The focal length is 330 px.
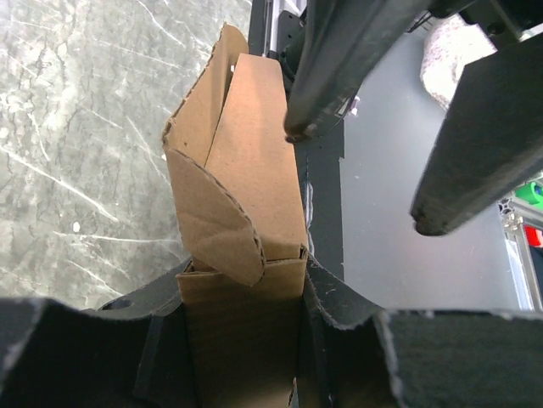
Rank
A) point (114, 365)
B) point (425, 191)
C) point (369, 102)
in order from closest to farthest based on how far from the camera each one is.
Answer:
point (114, 365), point (425, 191), point (369, 102)

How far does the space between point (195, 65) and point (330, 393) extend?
15.64 inches

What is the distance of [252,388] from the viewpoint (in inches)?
3.91

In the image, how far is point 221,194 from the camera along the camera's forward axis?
6.7cm

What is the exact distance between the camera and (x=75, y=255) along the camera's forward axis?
272 millimetres

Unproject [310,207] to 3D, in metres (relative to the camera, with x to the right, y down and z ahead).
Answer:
(0.048, 0.002, 0.402)

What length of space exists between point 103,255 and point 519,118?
292 millimetres

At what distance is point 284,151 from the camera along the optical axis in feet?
0.381

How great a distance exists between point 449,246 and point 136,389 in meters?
0.544

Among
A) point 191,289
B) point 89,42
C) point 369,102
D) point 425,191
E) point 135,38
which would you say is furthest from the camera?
point 369,102

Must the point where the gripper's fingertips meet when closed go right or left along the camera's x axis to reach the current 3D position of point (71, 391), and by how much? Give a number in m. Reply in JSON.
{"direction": "left", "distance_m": 0.020}

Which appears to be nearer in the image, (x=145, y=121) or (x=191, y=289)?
(x=191, y=289)

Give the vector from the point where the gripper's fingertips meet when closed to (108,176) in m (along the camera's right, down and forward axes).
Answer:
(-0.143, -0.045, 0.155)

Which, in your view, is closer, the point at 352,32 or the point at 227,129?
the point at 352,32

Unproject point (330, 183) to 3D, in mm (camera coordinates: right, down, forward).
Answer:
(78, -30, 431)

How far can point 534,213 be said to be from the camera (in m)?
0.655

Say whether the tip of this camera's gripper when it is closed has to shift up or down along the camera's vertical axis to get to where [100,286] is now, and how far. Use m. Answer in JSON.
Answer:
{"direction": "down", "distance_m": 0.049}

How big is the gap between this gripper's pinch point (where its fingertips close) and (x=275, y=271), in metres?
0.070

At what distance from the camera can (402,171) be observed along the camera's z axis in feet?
1.682

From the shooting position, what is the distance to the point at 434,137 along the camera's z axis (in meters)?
0.591

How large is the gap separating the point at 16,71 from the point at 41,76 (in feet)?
0.061

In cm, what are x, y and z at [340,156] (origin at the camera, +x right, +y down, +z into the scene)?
(9.6, -6.7, 45.6)

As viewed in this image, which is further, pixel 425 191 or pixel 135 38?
pixel 135 38

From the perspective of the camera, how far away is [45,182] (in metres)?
0.278

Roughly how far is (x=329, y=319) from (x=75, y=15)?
1.343ft

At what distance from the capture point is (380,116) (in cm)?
53.0

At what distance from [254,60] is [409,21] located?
143mm
